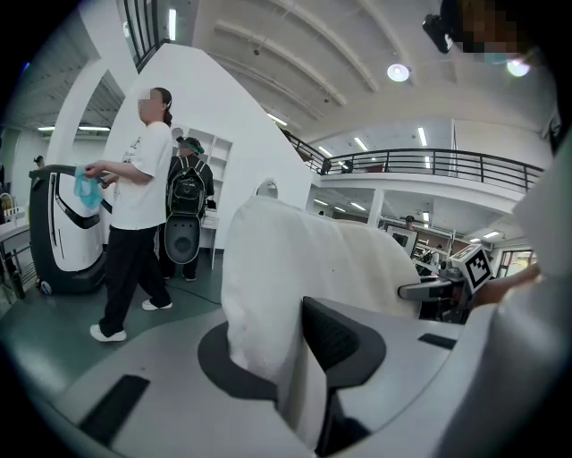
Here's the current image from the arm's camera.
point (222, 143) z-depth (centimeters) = 173.0
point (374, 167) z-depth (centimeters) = 340.9
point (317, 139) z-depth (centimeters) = 514.5
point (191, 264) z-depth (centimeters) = 128.1
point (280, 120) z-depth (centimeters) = 523.8
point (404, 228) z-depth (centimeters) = 134.2
